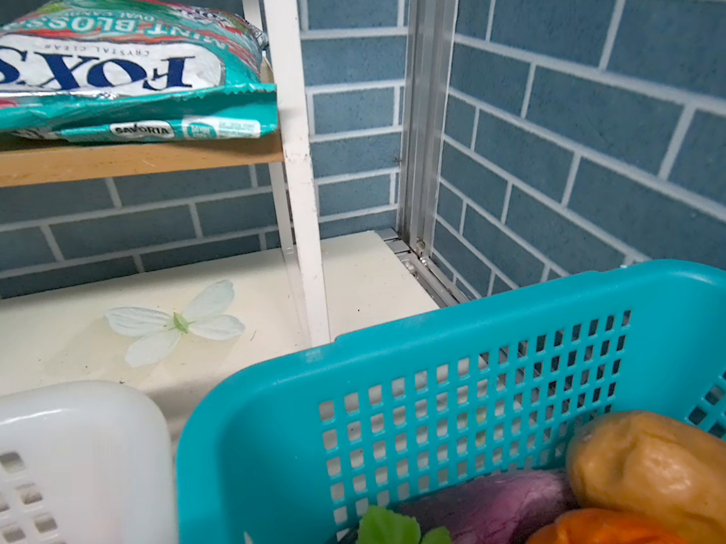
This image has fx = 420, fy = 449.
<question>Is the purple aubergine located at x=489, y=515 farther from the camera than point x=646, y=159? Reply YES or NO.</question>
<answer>NO</answer>
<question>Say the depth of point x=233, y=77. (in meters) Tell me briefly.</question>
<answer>The depth of point x=233, y=77 is 0.185 meters.</answer>
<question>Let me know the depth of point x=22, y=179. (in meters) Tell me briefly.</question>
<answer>Measured from the camera, point x=22, y=179 is 0.172 meters away.</answer>
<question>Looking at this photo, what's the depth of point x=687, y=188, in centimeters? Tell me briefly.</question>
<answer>Looking through the camera, point x=687, y=188 is about 23.7 centimeters away.</answer>
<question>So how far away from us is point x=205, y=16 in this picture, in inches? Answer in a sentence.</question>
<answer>Relative to the camera, point x=205, y=16 sits at a depth of 9.2 inches.</answer>
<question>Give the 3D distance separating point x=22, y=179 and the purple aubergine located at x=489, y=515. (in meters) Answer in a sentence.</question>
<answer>A straight line from point x=22, y=179 to the purple aubergine located at x=489, y=515 would be 0.231 meters long.</answer>
